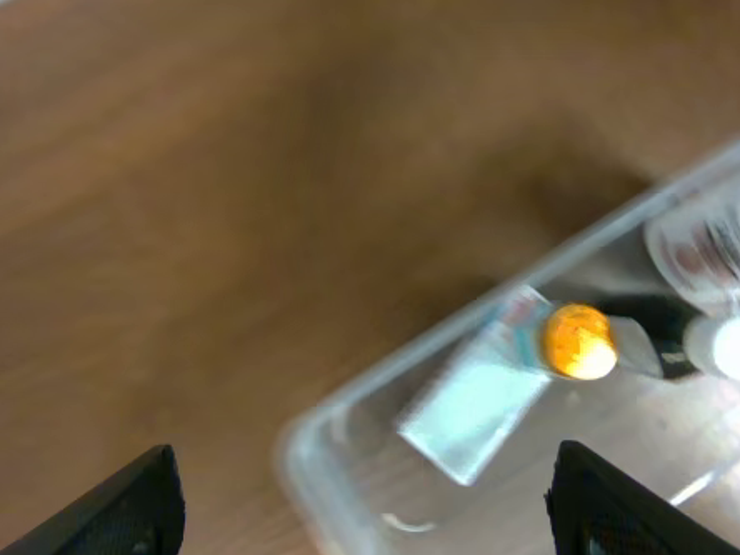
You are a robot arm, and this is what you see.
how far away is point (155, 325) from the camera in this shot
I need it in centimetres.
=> 35.8 centimetres.
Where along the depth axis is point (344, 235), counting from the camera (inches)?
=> 14.4 inches.
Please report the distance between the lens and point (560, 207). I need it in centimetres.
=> 37.3 centimetres.
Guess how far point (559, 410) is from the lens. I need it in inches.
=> 14.3 inches.
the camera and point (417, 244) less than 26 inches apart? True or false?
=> True.
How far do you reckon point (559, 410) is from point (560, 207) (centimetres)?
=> 13.9 centimetres.
